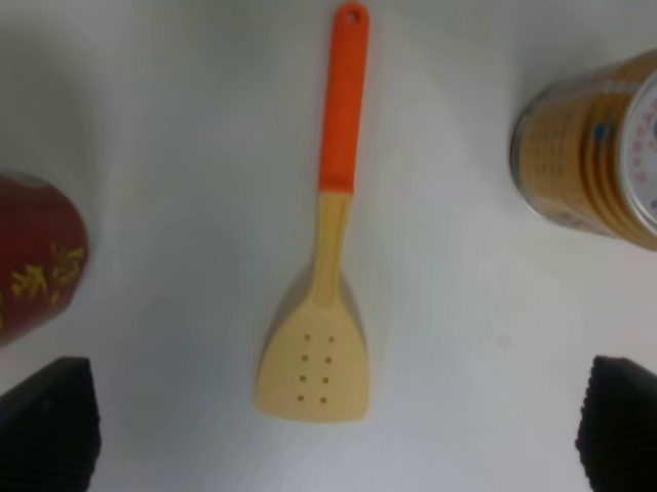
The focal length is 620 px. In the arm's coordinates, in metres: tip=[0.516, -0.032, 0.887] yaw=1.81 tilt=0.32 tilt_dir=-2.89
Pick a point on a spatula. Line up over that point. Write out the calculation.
Spatula: pixel (331, 257)
Where the gripper would land: (327, 298)
Gap right in the image ≈ 0.001 m
Gap up in the image ≈ 0.016 m
Image right, in the arm's axes = (cos(yaw), sin(yaw)) = (cos(1.81), sin(1.81)) = (-0.237, 0.972)
Image up, in the arm's axes = (-sin(yaw), cos(yaw)) = (-0.972, -0.237)
Move = gap right × image right + gap up × image up = 0.001 × (-0.237, 0.972) + 0.016 × (-0.972, -0.237) = (-0.016, -0.003) m
Goal = tip + move = (0.516, -0.032) + (-0.016, -0.003) = (0.500, -0.035) m
Length of the move = √((-0.016)² + (-0.003)²) = 0.016 m
Lined up before moving (within 0.02 m)? 0.016 < 0.02, so yes
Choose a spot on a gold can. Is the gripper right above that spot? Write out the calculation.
Gold can: pixel (600, 154)
Where the gripper would land: (327, 298)
Gap right in the image ≈ 0.074 m
Gap up in the image ≈ 0.052 m
Image right, in the arm's axes = (cos(yaw), sin(yaw)) = (cos(1.81), sin(1.81)) = (-0.237, 0.972)
Image up, in the arm's axes = (-sin(yaw), cos(yaw)) = (-0.972, -0.237)
Move = gap right × image right + gap up × image up = 0.074 × (-0.237, 0.972) + 0.052 × (-0.972, -0.237) = (-0.068, 0.060) m
Goal = tip + move = (0.516, -0.032) + (-0.068, 0.060) = (0.448, 0.028) m
Length of the move = √((-0.068)² + 0.060²) = 0.091 m
Lined up (within 0.02 m)? 0.091 ≥ 0.02, so no
